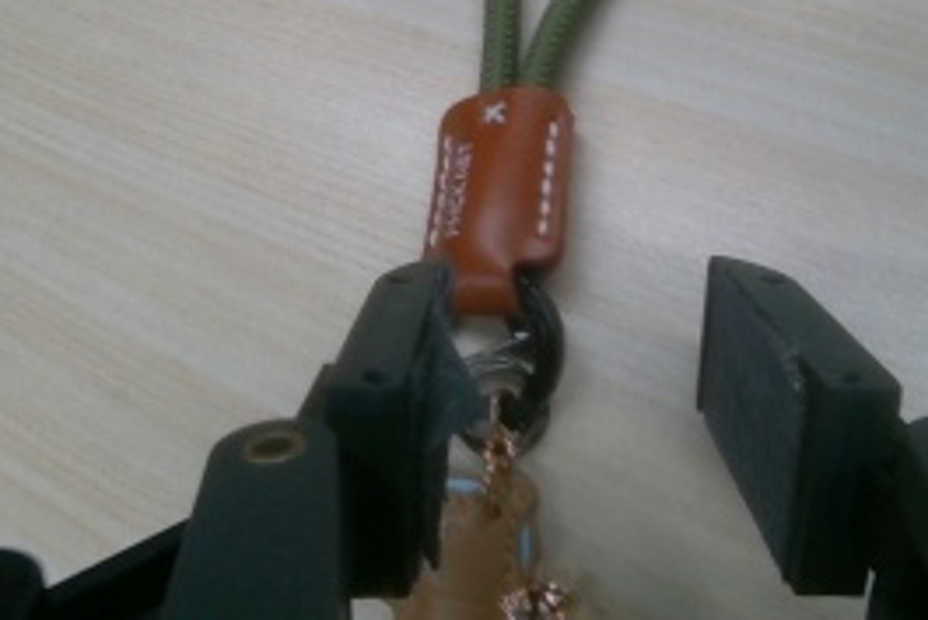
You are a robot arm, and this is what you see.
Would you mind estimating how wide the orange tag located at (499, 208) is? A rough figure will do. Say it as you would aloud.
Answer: Two centimetres.
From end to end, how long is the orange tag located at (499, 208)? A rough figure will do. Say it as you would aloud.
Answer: Four centimetres.
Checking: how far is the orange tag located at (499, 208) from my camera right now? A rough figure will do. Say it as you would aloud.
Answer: Thirteen centimetres.
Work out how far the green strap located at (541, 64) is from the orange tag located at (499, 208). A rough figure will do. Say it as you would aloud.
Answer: Three centimetres.
